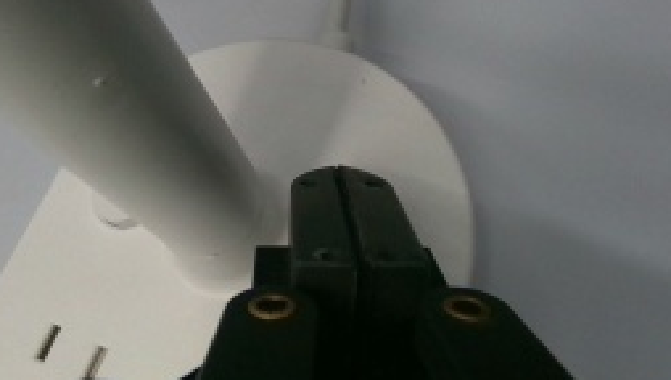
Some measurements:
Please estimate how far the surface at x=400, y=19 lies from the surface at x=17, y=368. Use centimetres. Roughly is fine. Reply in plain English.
It's about 13 cm.
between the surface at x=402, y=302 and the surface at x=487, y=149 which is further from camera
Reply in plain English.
The farther one is the surface at x=487, y=149.
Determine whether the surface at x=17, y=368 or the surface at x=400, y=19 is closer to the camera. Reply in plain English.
The surface at x=17, y=368 is nearer.
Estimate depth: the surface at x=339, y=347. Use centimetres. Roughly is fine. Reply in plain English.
Maybe 8 cm.
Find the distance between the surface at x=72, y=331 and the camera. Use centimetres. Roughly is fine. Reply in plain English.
11 cm, roughly.
